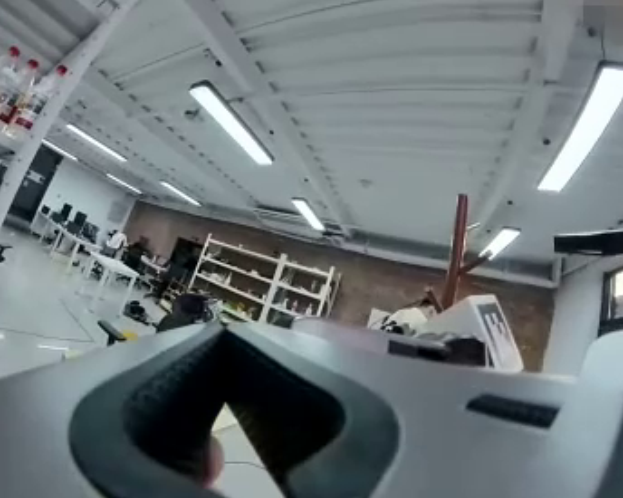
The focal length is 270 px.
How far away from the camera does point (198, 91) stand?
1701 mm

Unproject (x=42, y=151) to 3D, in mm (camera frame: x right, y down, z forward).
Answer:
(-4755, -1632, 3164)

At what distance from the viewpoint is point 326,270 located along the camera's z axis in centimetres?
504.7

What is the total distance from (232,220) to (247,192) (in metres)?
0.640

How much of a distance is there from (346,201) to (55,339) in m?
4.182

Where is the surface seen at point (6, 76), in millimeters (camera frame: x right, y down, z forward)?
(-696, -390, 298)

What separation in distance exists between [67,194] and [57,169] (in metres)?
0.531

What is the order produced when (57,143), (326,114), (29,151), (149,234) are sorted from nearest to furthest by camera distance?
(29,151) → (326,114) → (57,143) → (149,234)

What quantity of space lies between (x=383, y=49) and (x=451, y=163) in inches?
58.96

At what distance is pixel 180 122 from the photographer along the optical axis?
114.32 inches

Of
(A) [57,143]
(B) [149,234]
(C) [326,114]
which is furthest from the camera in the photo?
(B) [149,234]

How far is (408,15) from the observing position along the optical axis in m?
1.229

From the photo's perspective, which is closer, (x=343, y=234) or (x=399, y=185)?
(x=399, y=185)

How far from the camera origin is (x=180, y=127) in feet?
10.019

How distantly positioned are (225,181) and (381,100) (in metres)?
3.260

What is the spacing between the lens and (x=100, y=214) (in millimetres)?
4387

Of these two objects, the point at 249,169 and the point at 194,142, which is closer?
the point at 194,142

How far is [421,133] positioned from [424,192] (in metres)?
1.198

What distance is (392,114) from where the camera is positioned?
214.7cm

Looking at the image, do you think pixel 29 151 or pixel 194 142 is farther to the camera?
pixel 194 142

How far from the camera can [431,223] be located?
4.199 meters

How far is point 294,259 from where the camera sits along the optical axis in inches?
202.83

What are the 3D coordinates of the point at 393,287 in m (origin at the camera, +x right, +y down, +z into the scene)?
(1.382, 0.644, 4.823)
